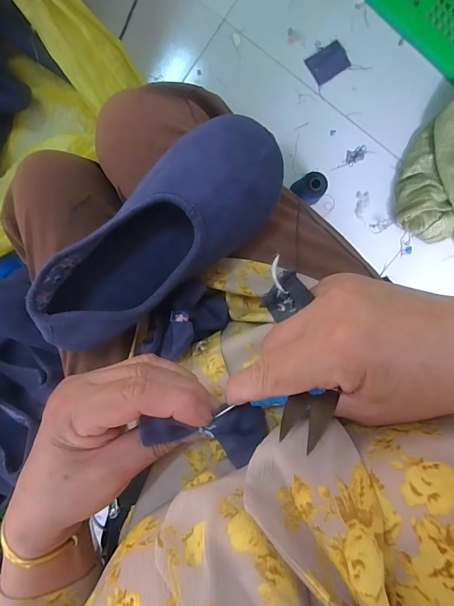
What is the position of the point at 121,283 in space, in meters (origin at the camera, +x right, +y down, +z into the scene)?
(-0.096, -0.018, 0.315)

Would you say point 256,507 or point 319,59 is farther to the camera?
point 319,59

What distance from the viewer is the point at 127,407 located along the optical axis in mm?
180

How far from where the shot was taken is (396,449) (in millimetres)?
164

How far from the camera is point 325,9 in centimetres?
72.5

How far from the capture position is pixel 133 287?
1.033 ft

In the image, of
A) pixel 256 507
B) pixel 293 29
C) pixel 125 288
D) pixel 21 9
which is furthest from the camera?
pixel 293 29

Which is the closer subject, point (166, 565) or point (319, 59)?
point (166, 565)

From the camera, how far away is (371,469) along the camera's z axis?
15.9cm

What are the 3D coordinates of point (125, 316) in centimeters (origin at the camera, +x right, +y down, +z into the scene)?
(-8.0, 1.0, 27.2)

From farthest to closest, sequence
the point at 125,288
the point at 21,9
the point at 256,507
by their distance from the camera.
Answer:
1. the point at 21,9
2. the point at 125,288
3. the point at 256,507

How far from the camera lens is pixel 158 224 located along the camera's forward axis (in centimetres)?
30.7

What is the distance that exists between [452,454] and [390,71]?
33.57 inches

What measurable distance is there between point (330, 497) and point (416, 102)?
87.0 centimetres

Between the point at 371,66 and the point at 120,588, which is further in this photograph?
the point at 371,66

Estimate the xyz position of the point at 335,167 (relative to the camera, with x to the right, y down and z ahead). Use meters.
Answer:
(0.239, -0.299, 0.770)

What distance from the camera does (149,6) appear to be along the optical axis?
2.370ft

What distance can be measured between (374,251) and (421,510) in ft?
2.443

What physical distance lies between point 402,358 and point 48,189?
0.331m

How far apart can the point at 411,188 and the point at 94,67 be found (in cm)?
67.8

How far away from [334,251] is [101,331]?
0.222 meters

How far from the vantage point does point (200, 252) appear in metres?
0.278

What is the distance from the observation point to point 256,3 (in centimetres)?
72.4
